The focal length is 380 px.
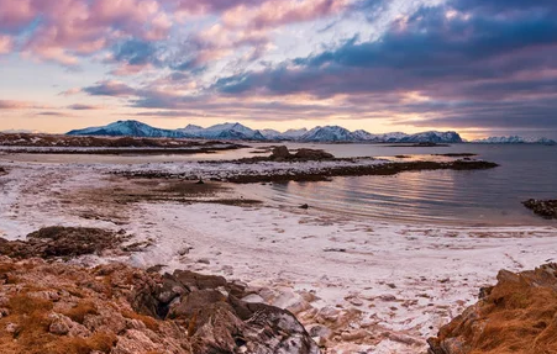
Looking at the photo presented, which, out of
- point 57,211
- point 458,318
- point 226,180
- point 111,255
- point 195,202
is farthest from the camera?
point 226,180

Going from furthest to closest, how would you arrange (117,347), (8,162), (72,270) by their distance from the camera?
(8,162), (72,270), (117,347)

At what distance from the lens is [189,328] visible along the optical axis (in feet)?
25.4

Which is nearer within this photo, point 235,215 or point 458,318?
point 458,318

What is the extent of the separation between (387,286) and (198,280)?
5843mm

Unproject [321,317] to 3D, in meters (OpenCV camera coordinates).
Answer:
(1.12, 3.60, 9.77)

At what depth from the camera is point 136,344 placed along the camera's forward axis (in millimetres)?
5832

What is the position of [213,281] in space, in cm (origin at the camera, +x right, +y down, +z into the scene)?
(-186, 301, 1114)

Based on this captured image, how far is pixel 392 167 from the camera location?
6671cm

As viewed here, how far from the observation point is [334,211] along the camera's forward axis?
26.5m

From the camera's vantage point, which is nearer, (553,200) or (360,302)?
(360,302)

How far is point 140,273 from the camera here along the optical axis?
9890 mm

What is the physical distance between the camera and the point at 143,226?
770 inches

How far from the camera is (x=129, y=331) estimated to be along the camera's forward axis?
6.21 m

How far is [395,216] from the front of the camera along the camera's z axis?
24980 millimetres

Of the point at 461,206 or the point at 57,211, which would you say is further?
the point at 461,206

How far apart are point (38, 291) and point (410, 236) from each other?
52.6 ft

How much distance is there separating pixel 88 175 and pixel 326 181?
87.4 feet

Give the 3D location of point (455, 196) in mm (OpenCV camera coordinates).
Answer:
(16310, 1839, 34616)

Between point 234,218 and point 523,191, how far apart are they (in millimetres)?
31909

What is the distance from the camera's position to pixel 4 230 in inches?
674

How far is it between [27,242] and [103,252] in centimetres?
280

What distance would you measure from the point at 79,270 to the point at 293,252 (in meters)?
8.42
